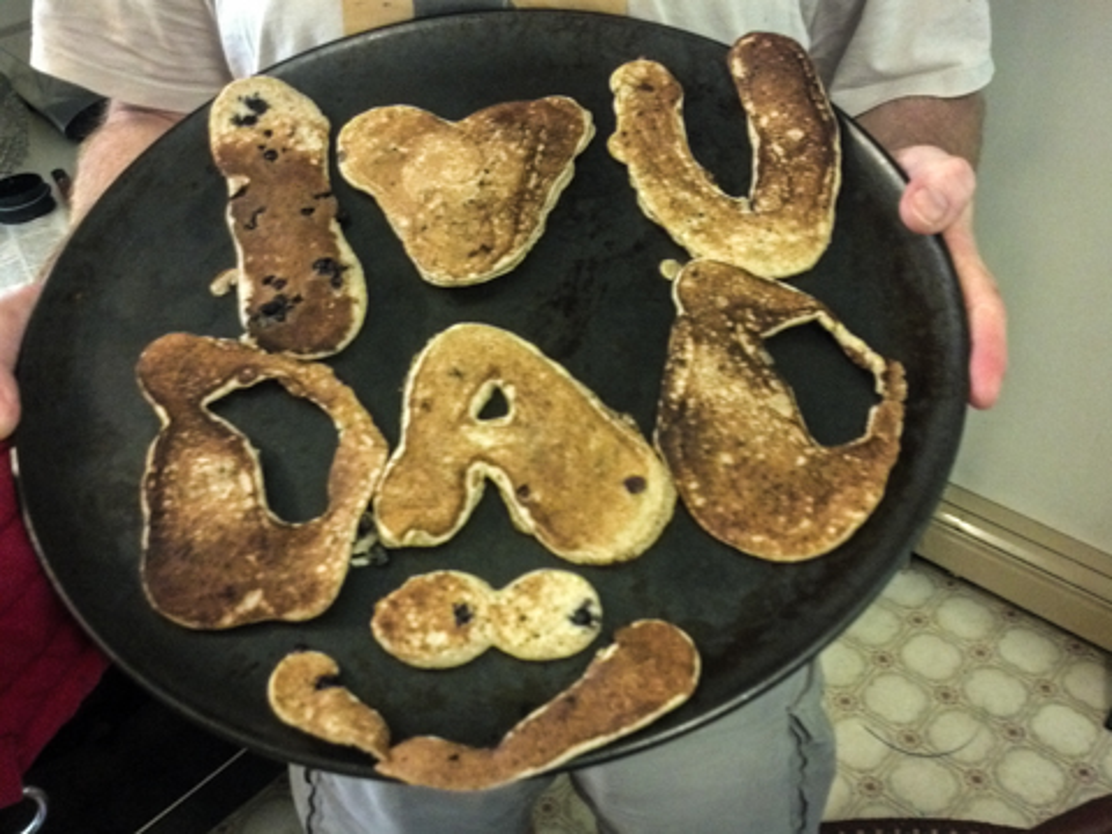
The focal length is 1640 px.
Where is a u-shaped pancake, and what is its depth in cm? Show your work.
Position in the image: (777, 161)
Edges: (615, 72), (832, 228)
Size in pixels = sqrt((832 - 615)^2 + (228 - 72)^2) = 267 px
Real size: about 10.5 cm
Depth = focal length * real size / size in pixels = 1640 * 10.5 / 267 = 64.5 cm
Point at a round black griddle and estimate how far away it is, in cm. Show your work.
Position in the image: (538, 304)
Edges: (24, 436), (962, 339)
Size in pixels = sqrt((962 - 24)^2 + (436 - 339)^2) = 943 px
Real size: about 35.4 cm
Depth = focal length * real size / size in pixels = 1640 * 35.4 / 943 = 61.6 cm
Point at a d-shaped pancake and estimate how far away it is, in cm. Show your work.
Position in the image: (765, 422)
Edges: (691, 262), (825, 552)
Size in pixels = sqrt((825 - 691)^2 + (552 - 262)^2) = 319 px
Real size: about 11.4 cm
Depth = focal length * real size / size in pixels = 1640 * 11.4 / 319 = 58.6 cm
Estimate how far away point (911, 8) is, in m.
0.706
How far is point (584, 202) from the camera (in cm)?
65.6
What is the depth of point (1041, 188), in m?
0.830
